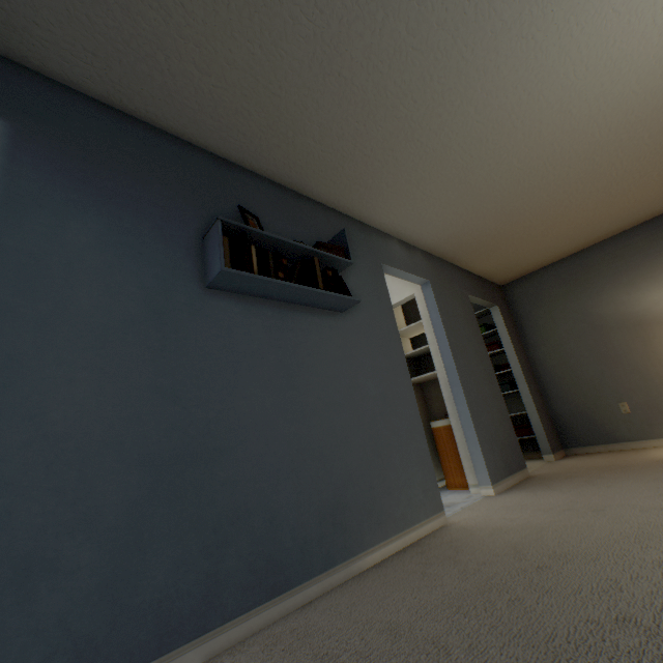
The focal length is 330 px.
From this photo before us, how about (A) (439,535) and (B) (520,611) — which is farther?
(A) (439,535)

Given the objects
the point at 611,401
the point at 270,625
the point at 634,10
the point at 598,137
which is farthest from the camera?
the point at 611,401

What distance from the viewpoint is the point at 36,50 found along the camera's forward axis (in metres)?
1.47

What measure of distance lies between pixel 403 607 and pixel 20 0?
2.84 meters

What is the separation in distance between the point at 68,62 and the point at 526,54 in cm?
236

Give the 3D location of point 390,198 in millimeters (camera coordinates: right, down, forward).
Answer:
(495, -1126, 2805)

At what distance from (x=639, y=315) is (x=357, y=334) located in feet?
12.4

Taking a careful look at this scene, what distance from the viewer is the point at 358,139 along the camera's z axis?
2201 millimetres

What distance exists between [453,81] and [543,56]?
51 centimetres

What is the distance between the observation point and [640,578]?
120cm

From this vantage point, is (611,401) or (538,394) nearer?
(611,401)

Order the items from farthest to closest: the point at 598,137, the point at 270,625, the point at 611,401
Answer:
the point at 611,401
the point at 598,137
the point at 270,625

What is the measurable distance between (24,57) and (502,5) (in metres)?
2.26

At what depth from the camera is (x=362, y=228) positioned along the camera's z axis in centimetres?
300

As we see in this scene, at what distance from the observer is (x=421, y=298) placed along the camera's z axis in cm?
371

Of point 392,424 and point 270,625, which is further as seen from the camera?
point 392,424

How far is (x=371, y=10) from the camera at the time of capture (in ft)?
5.09

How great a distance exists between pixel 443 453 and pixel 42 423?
11.2ft

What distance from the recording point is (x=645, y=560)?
1310 mm

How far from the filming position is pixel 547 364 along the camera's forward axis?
459 centimetres

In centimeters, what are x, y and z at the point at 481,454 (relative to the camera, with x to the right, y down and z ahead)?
(134, 110, 297)

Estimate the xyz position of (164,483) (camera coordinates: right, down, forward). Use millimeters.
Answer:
(-655, 594, 1298)

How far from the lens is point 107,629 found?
1.06 m
